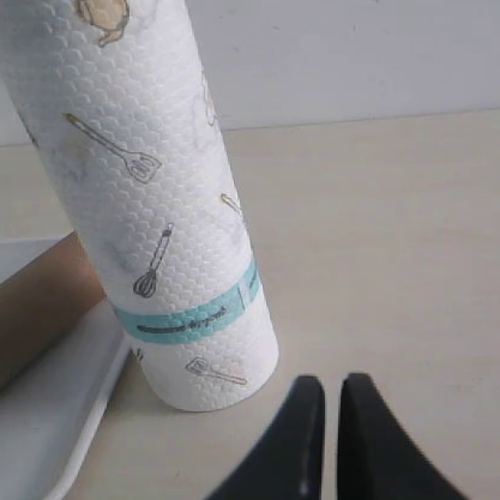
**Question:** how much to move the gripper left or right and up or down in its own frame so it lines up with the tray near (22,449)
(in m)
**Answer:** To line the gripper up with the tray near (22,449) in its own frame, it should move 0.174 metres left and 0.145 metres down.

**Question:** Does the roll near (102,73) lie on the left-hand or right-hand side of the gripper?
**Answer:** Left!

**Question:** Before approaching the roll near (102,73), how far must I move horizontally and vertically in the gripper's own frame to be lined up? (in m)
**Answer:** The gripper should go 0.087 metres left and 0.059 metres up.

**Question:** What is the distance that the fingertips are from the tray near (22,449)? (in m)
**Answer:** Distance is 0.288 metres.

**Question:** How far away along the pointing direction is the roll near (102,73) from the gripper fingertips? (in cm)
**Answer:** Around 13.6 centimetres forward.

